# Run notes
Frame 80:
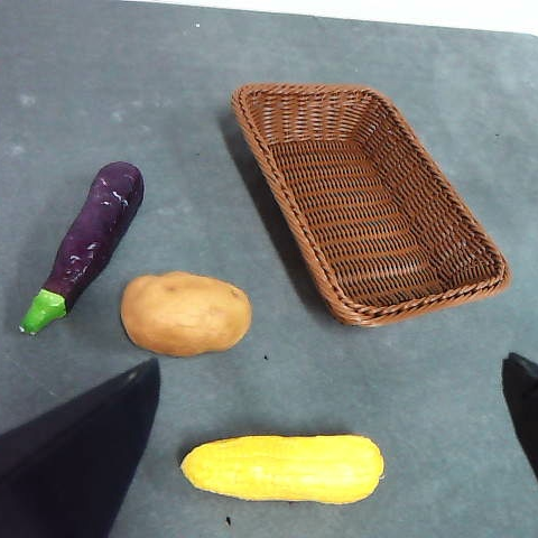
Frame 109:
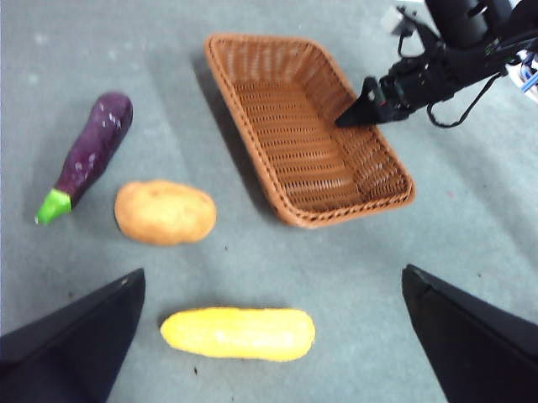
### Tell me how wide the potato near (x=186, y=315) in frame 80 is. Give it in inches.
2.4in

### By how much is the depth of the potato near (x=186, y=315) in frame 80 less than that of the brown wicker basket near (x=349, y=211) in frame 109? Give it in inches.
2.1in

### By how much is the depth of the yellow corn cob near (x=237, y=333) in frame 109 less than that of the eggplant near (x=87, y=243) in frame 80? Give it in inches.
2.6in

